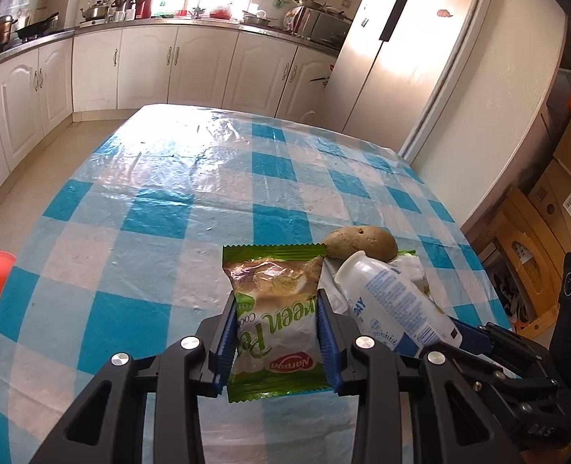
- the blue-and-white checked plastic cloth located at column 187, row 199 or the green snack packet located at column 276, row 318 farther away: The blue-and-white checked plastic cloth.
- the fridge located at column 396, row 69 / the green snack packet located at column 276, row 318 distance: 959 mm.
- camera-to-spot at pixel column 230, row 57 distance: 1262 mm.
